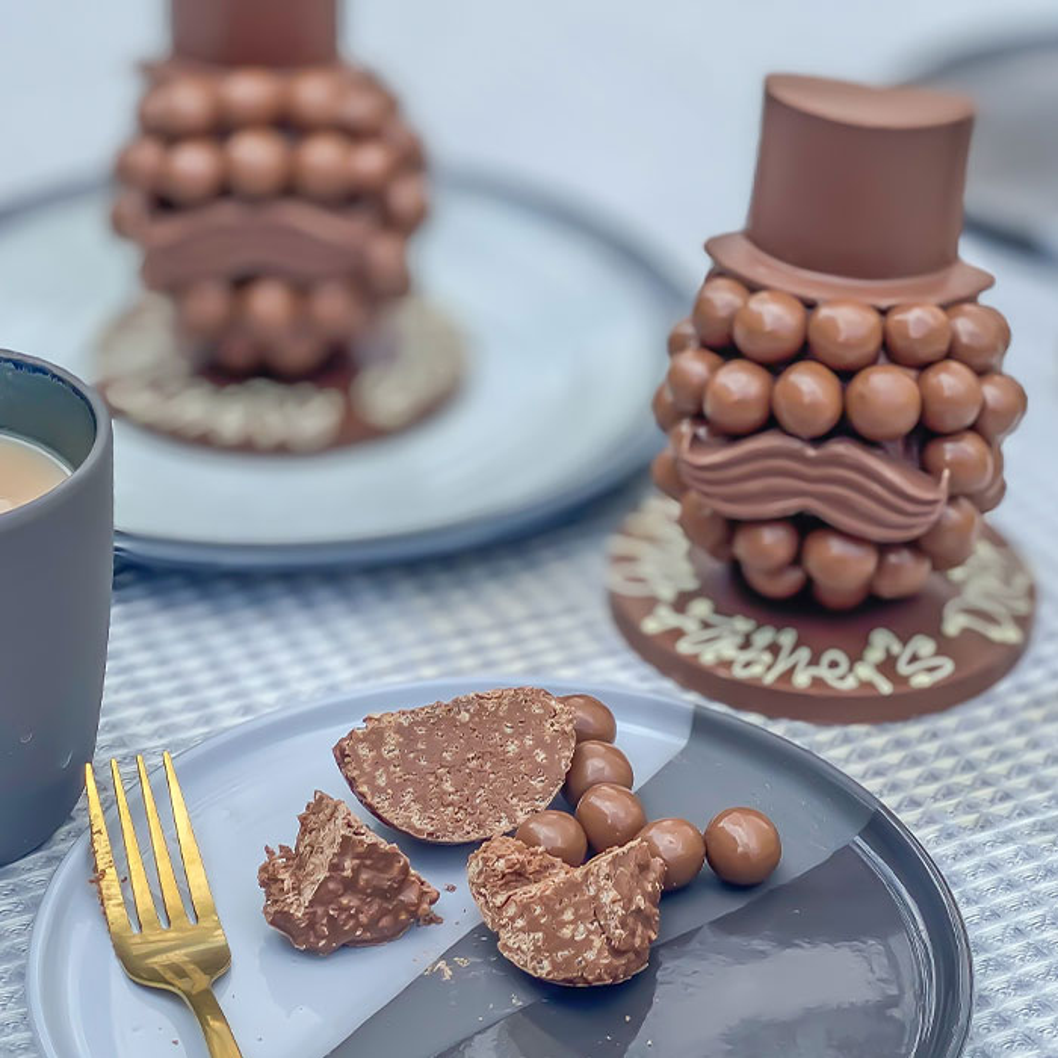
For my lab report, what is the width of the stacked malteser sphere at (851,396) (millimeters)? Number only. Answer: 82
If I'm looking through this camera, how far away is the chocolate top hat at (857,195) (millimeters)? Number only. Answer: 579
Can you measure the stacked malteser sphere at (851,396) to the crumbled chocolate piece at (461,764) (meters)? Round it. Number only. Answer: 0.13
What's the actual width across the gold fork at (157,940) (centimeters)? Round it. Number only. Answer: 2
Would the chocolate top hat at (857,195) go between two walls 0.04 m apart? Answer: no
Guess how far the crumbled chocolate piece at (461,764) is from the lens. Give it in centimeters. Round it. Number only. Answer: 55
